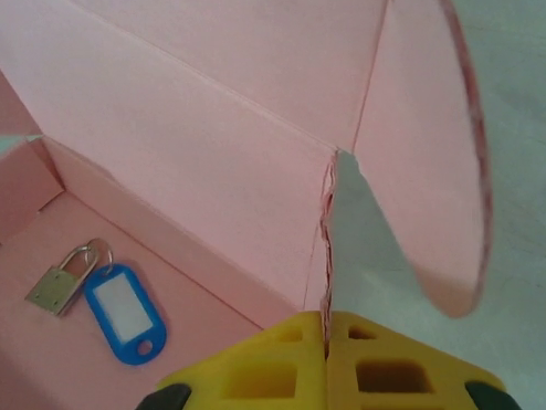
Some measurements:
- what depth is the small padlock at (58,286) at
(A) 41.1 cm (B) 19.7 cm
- B
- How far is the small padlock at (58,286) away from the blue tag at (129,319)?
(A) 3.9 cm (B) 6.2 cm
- A
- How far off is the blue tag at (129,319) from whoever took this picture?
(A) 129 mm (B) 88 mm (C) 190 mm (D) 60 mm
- C
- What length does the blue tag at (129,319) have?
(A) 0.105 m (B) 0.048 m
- B
